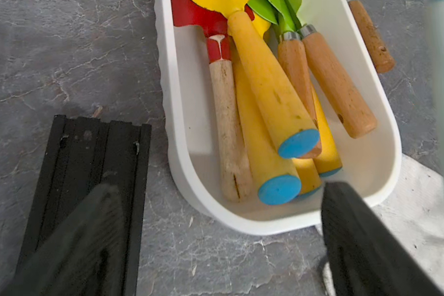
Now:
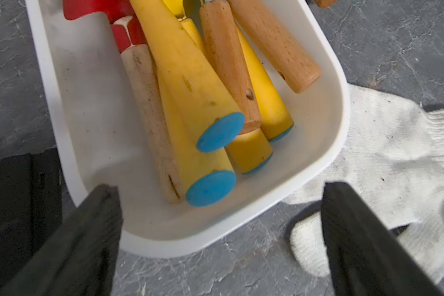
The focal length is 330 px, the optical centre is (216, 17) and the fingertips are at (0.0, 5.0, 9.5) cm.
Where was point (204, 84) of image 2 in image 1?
[291, 100]
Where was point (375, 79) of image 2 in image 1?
[417, 153]
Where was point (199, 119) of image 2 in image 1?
[284, 127]
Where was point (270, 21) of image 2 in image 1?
[337, 68]
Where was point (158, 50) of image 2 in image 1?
[251, 66]
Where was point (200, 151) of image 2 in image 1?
[278, 155]
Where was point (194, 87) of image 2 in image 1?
[283, 101]
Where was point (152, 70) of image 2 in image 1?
[234, 83]
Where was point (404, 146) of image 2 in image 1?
[439, 223]
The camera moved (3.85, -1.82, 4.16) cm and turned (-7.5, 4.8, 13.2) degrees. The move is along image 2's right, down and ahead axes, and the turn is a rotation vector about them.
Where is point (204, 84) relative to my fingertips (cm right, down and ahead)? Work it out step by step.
Match in image 1: (291, 100)
Lens distortion: small
Corrected for the turn = (291, 100) rotated by (7.5, -4.8, -13.2) degrees = (273, 39)
Parallax in x = 273 - 204 = 69 px
Pixels from centre = 273 - 216 = 57 px
Depth = (focal length * move right - pixels from centre * move ahead) / parallax = (330 * 3.85 - 57 * 4.16) / 69 = (1270.5 - 237.12) / 69 = 1033.38 / 69 = 15.0 cm
Right of the camera ≈ -0.5 cm
Down from the camera ≈ 2.8 cm
From the fingertips = (right, down, depth) - fingertips = (-0.5, 2.8, 15.0) - (0.0, 5.0, 9.5) = (-0.5, -2.2, 5.5) cm
Between the fingers? no
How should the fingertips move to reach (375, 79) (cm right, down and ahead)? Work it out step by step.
Match in image 1: (417, 153)
Lens distortion: small, but non-square pixels can throw off triangulation
Depth by eye ≈ 30.4 cm
Right of the camera ≈ 14.7 cm
Down from the camera ≈ 5.4 cm
From the fingertips = (right, down, depth) - fingertips = (14.7, 5.4, 30.4) - (0.0, 5.0, 9.5) = (14.7, 0.4, 20.9) cm
Between the fingers? no
